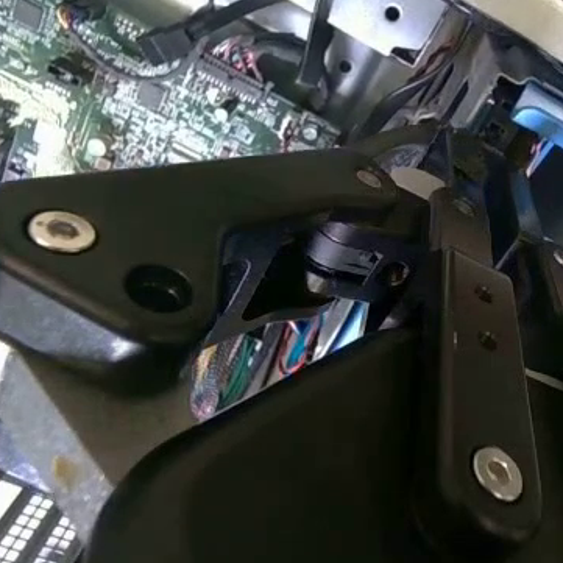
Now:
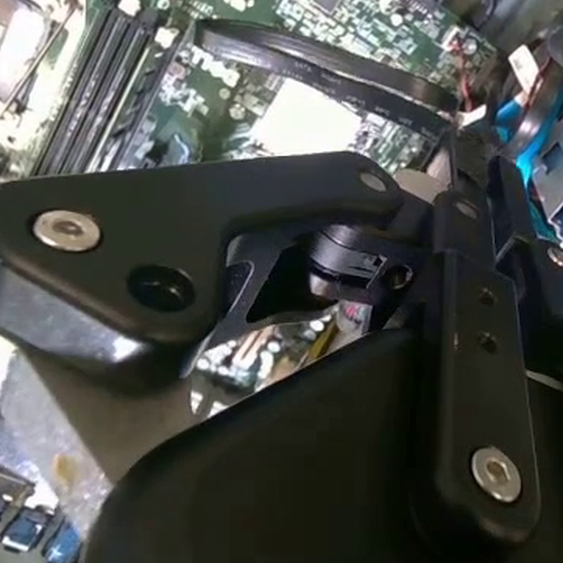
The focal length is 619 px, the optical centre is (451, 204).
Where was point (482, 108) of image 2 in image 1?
hidden
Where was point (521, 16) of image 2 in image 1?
[367, 92]
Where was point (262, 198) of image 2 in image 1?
on the gripper
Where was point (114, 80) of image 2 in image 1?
out of view
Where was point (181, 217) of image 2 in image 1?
on the gripper
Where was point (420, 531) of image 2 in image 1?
on the gripper
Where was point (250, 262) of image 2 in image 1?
on the gripper
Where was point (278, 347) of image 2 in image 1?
hidden
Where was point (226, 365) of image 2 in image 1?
hidden
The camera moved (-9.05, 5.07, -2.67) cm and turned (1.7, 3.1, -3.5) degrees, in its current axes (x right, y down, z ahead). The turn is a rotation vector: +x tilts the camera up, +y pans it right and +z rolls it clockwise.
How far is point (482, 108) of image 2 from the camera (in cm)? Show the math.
Match in image 1: hidden, so can't triangulate
Depth by eye ≈ 27.0 cm
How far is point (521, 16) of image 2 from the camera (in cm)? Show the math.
Match in image 1: (367, 92)
Lens distortion: small
With the camera's turn undone = (367, 92) rotated by (-1.7, -3.1, 3.5) degrees = (340, 104)
Shift in x = 340 - 521 = -181 px
Pixels from centre = 340 - 451 = -111 px
Depth = (focal length * move right - pixels from centre * move ahead) / shift = (619 * (-9.05) - (-111) * (-2.67)) / (-181) = (-5601.95 - 296.37) / (-181) = -5898.32 / (-181) = 32.6 cm
